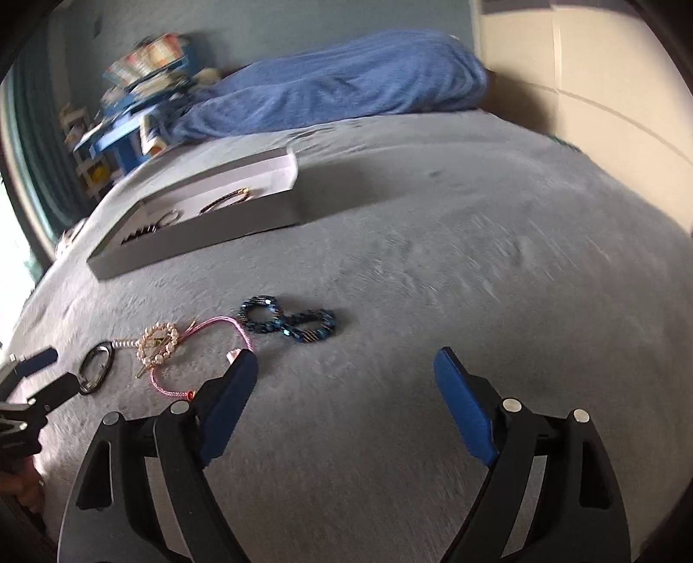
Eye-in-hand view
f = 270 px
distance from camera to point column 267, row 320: 17 centimetres.
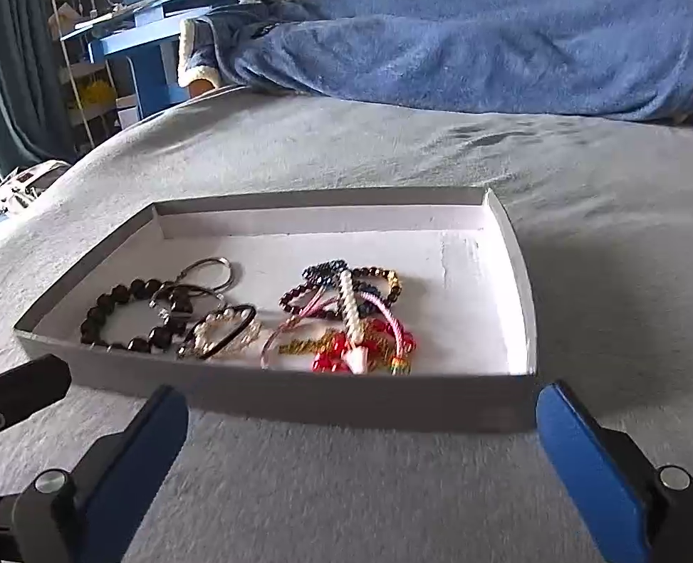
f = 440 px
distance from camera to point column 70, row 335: 26 centimetres.
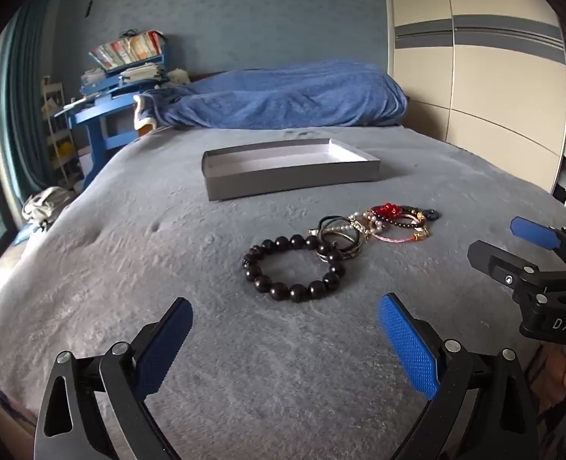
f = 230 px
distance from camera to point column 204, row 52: 136 centimetres.
